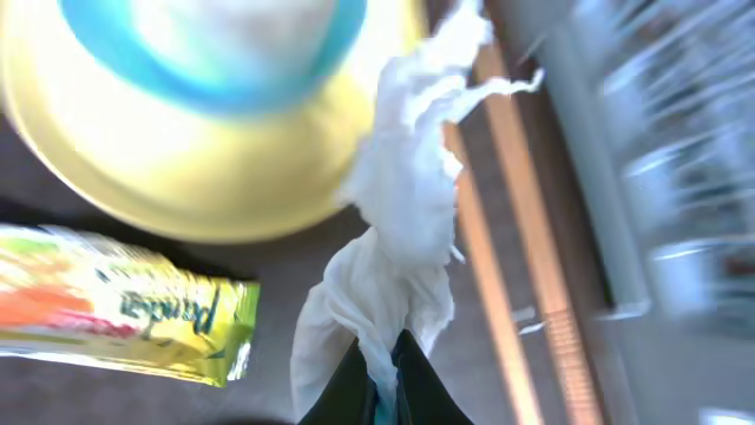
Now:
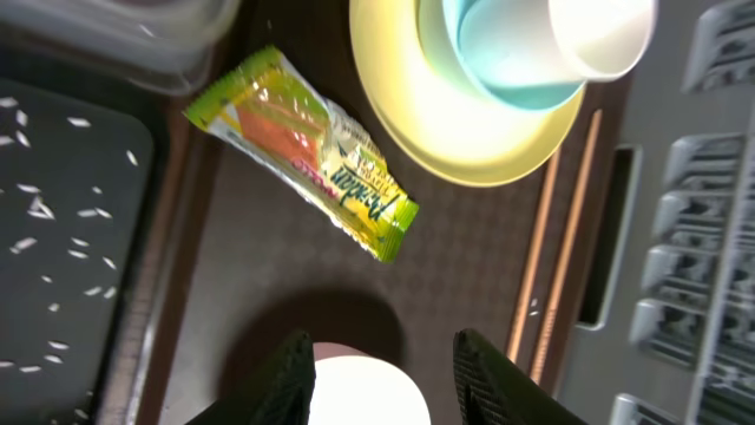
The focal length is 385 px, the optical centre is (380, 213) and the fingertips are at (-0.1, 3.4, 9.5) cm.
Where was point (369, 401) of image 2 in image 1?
out of view
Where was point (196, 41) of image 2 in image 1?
out of view
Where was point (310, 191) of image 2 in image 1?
[87, 350]
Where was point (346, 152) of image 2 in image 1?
[107, 276]
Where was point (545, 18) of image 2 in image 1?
out of view
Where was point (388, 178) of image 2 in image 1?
[185, 276]
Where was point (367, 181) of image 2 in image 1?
[160, 293]
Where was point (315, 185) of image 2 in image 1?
[98, 334]
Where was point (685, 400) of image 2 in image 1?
out of view
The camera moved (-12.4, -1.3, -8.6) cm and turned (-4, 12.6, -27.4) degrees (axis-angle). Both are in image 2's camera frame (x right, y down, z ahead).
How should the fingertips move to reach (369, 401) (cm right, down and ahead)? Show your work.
Same point in image 1: out of view, so can't triangulate
Depth ~ 23.0 cm
Right of the camera = (x - centre x) * depth / focal length = (369 - 380) * 23.0 / 385 = -0.7 cm
Down from the camera = (y - centre y) * depth / focal length = (401 - 213) * 23.0 / 385 = 11.2 cm
From the fingertips = (right, down, depth) - fingertips = (-0.7, 11.2, 23.0) - (-0.1, 3.4, 9.5) = (-0.6, 7.8, 13.5) cm
Between the fingers? no
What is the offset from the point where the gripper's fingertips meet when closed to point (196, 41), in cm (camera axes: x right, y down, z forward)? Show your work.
Same point in image 1: out of view, so can't triangulate
Depth ~ 18.3 cm
Right of the camera ~ -8.9 cm
Down from the camera ~ -8.3 cm
From the fingertips = (right, down, depth) - fingertips = (-8.9, -8.3, 18.3) - (-0.1, 3.4, 9.5) = (-8.8, -11.7, 8.8) cm
Between the fingers? no
